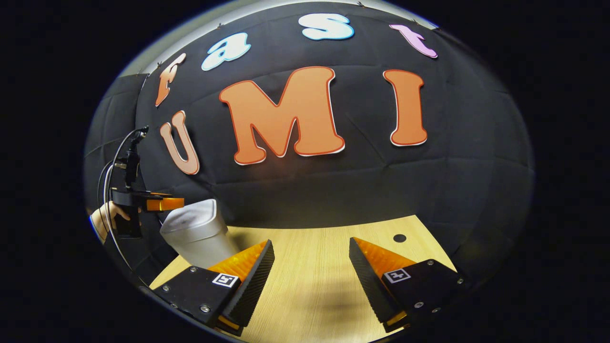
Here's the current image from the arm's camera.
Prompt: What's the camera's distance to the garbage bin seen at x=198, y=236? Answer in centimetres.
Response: Around 31.3 centimetres

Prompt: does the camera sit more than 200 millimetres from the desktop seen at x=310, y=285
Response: Yes

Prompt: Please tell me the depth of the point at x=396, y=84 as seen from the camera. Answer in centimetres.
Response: Around 34.3 centimetres

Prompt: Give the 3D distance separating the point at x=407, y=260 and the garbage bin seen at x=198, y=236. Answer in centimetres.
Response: Around 45.2 centimetres

